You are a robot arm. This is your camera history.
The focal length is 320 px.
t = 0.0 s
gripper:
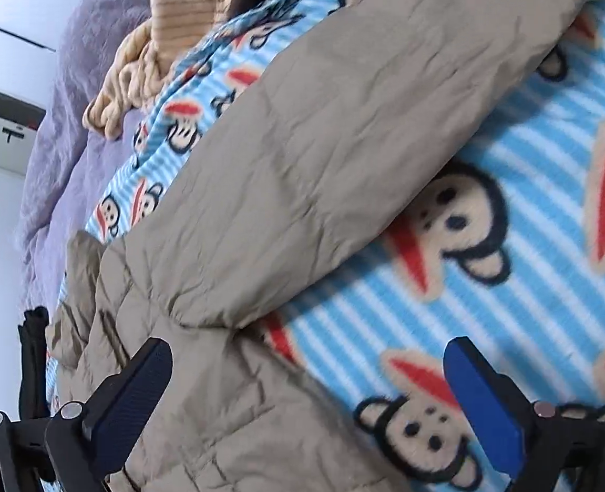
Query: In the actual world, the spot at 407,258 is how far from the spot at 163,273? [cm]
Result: 19.7 cm.
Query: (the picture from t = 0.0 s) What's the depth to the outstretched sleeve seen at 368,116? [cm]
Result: 14.6 cm.
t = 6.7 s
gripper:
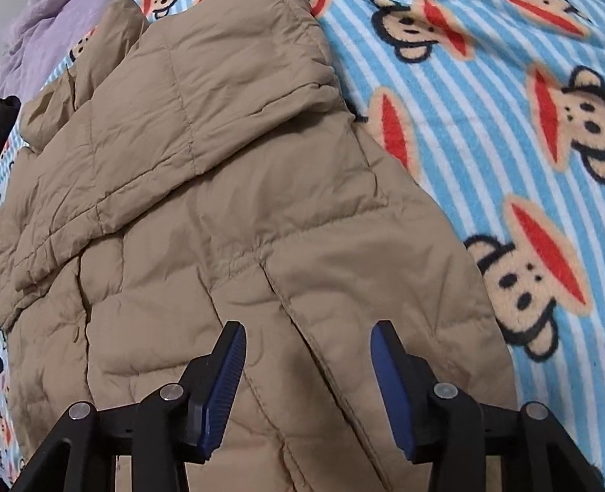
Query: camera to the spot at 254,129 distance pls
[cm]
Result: 17.2 cm.
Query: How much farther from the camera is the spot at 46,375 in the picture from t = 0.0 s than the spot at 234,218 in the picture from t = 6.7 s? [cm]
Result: 37.5 cm.
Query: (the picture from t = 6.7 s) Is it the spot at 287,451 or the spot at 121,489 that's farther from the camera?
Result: The spot at 121,489.
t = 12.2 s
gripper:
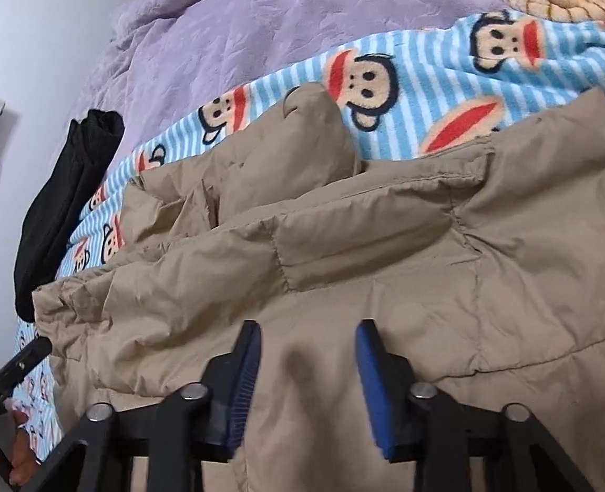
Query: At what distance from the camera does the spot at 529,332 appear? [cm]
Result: 12.2 cm.
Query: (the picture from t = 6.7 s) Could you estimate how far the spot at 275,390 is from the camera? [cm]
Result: 15.2 cm.
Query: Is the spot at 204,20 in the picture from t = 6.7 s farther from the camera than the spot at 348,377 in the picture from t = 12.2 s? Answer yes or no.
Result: Yes.
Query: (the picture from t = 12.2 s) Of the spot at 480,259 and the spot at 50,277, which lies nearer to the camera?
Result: The spot at 480,259.
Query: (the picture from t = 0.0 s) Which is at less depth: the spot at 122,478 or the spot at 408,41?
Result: The spot at 408,41.
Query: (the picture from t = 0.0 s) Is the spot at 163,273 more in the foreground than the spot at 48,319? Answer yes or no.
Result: Yes.
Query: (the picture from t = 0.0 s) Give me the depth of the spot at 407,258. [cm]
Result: 16.3 cm.
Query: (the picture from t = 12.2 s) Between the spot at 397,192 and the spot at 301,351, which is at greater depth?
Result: The spot at 301,351.
